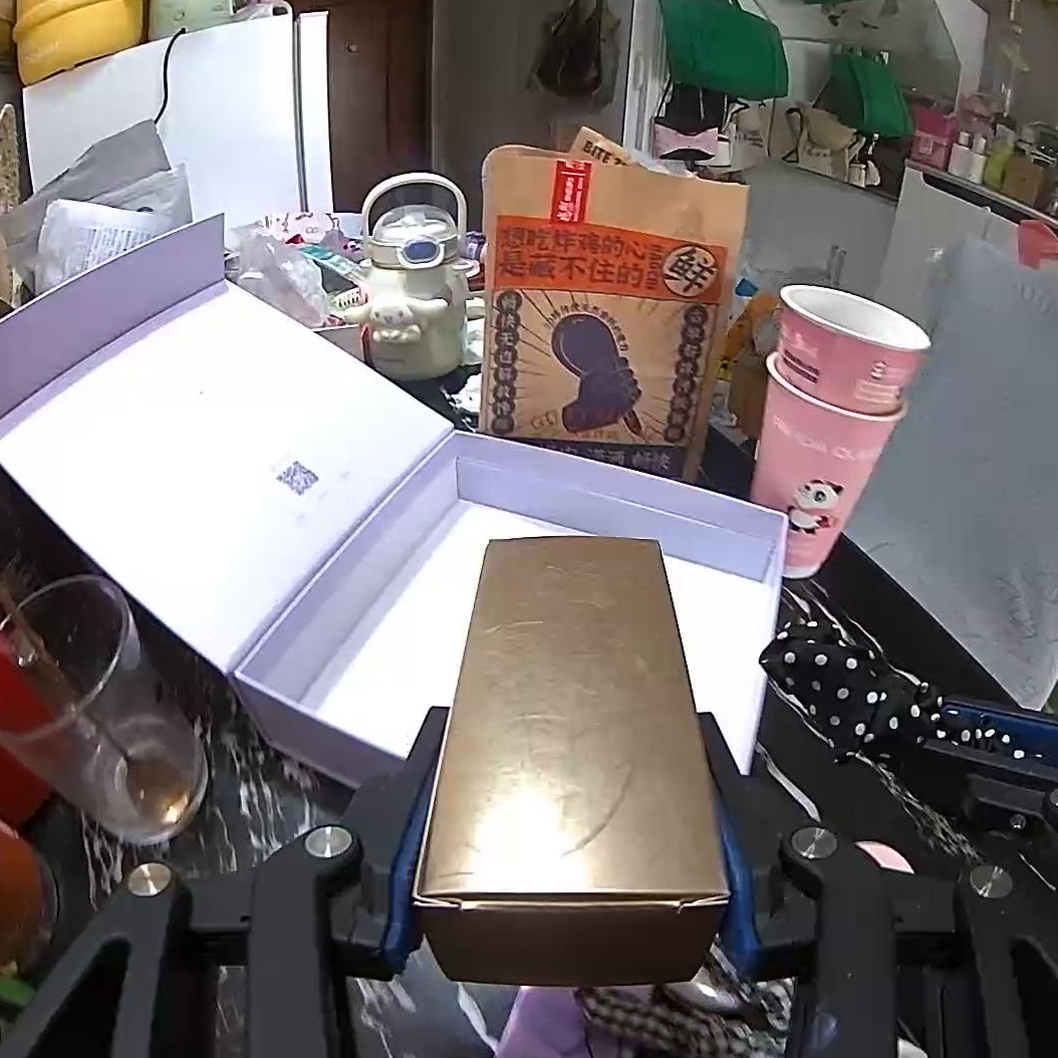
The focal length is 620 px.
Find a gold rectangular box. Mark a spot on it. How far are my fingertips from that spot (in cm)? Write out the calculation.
Where the fingertips would meet: at (563, 725), depth ≈ 13.1 cm
Gold rectangular box: at (569, 861), depth ≈ 7.8 cm
Ahead = object depth - fingertip depth = 7.8 - 13.1 = -5.3 cm
Right of the fingertips ≈ 0.1 cm
Down from the fingertips ≈ 0.6 cm
Distance = √(ahead² + right² + down²) = √((-5.3)² + 0.1² + 0.6²) = 5.3 cm
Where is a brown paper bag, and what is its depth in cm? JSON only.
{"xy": [608, 263], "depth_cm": 32.7}
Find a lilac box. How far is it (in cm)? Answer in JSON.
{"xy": [285, 508], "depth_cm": 30.1}
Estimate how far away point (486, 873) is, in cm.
7.6
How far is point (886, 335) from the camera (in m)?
0.316
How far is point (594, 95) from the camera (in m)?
1.720
